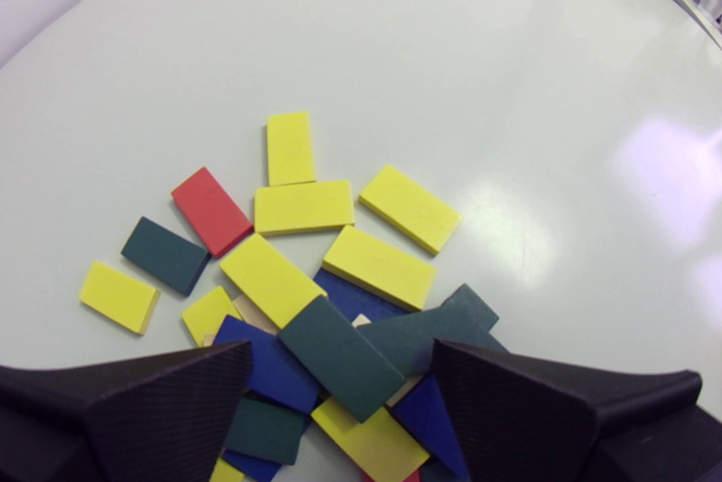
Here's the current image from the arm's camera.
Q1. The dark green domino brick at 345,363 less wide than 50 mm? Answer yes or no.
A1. yes

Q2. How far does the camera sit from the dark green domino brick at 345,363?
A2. 11.3 cm

